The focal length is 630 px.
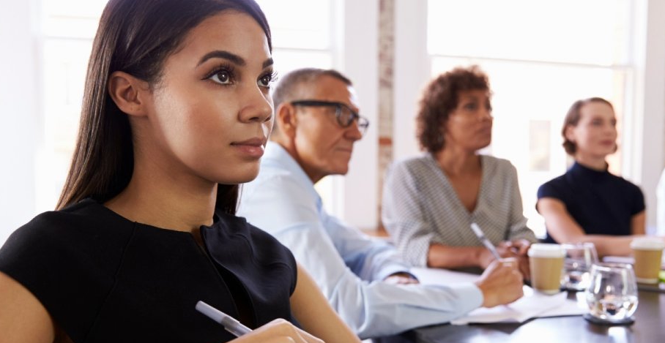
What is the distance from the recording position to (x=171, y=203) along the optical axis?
3.38 ft

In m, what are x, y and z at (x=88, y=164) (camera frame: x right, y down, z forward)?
(-0.38, -0.01, 1.01)

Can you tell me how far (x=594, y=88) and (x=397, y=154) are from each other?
1.80 m

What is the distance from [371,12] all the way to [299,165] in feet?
7.67

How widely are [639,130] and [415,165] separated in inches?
114

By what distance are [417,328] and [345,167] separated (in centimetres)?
69

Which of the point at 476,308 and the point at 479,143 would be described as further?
the point at 479,143

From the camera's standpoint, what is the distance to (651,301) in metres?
1.71

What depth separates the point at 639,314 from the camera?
1.56m

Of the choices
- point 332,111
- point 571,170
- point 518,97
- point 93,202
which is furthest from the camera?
point 518,97

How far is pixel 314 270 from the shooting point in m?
1.54

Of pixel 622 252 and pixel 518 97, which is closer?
pixel 622 252

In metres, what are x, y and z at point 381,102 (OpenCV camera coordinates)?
(0.32, -0.45, 4.15)

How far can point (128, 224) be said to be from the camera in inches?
37.6

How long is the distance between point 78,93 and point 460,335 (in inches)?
122

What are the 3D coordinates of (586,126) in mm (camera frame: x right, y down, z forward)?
(1234, -221, 3018)

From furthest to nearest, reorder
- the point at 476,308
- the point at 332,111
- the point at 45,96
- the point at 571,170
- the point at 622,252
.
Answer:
the point at 45,96 → the point at 571,170 → the point at 622,252 → the point at 332,111 → the point at 476,308

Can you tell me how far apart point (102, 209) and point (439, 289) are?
0.85 meters

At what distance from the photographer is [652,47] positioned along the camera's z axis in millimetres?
4776

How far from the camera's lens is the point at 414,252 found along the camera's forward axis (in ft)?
8.05

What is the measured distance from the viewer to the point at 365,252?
6.82 ft

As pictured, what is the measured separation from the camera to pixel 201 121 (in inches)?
37.4

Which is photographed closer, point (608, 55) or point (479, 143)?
point (479, 143)
